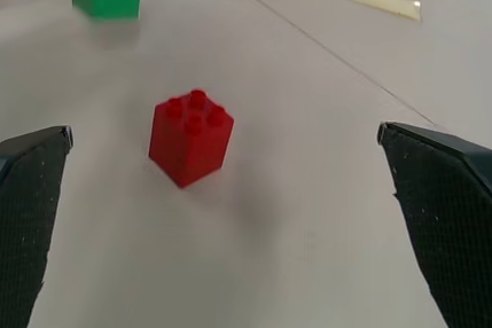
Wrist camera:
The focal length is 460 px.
Q1. will need to grip the red cube, how wide is it
[meters]
A1. approximately 0.049 m

Q2. The red cube is how far from the camera? [meters]
A2. approximately 0.230 m

